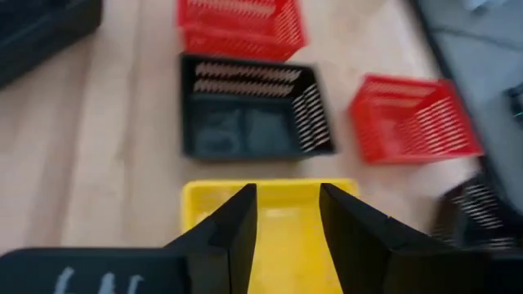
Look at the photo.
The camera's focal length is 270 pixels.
Query: Does the red basket at (411, 123) measure less than 30 cm in width? Answer in JSON.
Result: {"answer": true}
Query: The yellow basket at (292, 265) doesn't move. Which way, right or left, does the red basket at (411, 123) need to travel in the image to reach it? Answer in JSON.
Result: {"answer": "left"}
Query: Going from the black basket at (255, 113) to the red basket at (411, 123), what are the camera-frame left/right, up/down and forward/back distances? (Unit: cm) Use signs: + is right and down and forward. Answer in JSON.
Result: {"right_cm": 23.4, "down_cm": 0.4, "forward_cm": 8.2}
Query: How does the red basket at (411, 123) compare with the yellow basket at (292, 265) in distance from the camera? Answer closer or farther. Answer in JSON.
Result: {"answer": "farther"}
Query: Toward the yellow basket at (292, 265), does the red basket at (411, 123) need to move up or down in the image? Answer in JSON.
Result: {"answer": "down"}
